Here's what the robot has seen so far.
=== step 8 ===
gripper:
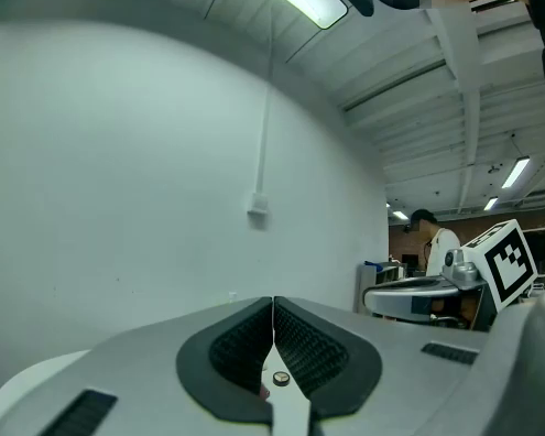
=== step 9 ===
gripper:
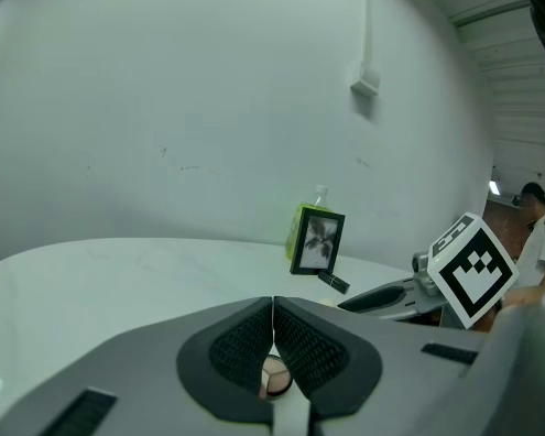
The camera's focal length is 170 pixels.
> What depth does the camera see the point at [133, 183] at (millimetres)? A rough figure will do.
372 millimeters
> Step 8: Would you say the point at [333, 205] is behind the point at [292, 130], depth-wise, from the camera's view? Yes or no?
yes
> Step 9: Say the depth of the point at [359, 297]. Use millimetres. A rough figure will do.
205 millimeters
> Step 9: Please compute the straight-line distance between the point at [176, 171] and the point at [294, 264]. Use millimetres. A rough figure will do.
381 millimeters
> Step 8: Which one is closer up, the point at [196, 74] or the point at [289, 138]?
the point at [196, 74]
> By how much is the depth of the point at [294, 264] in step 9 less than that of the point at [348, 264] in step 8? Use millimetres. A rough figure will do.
896 millimeters
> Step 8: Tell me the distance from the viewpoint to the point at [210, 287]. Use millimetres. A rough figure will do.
639 millimeters
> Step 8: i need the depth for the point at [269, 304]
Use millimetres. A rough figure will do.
99 millimeters
